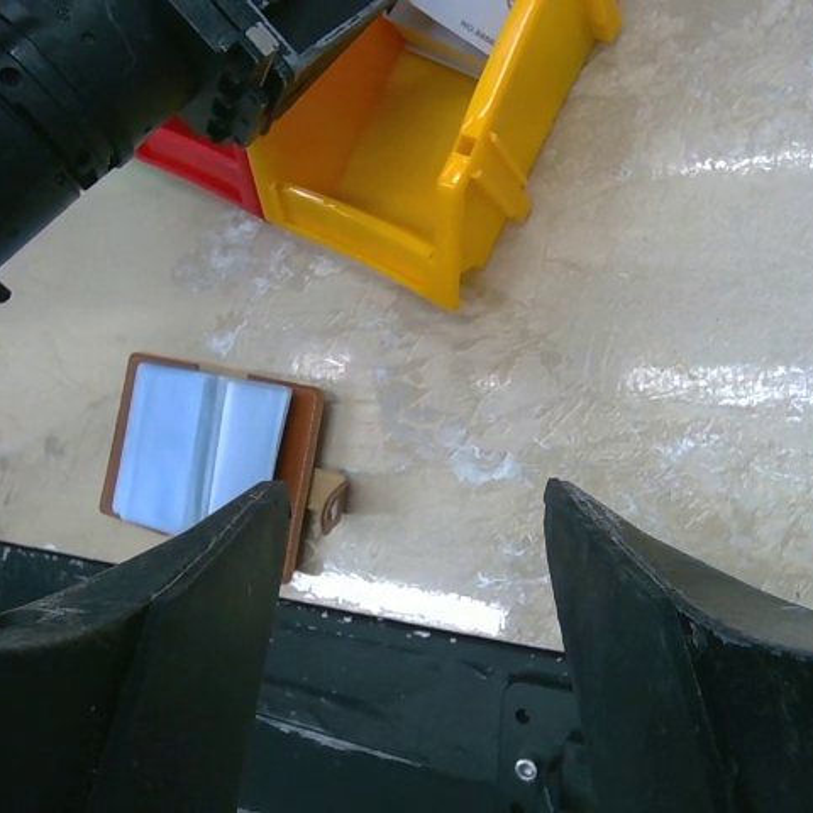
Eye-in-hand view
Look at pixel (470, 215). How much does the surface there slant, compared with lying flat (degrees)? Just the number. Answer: 80
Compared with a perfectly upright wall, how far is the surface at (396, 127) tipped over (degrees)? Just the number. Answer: 88
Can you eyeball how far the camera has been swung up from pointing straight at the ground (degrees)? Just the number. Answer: 28
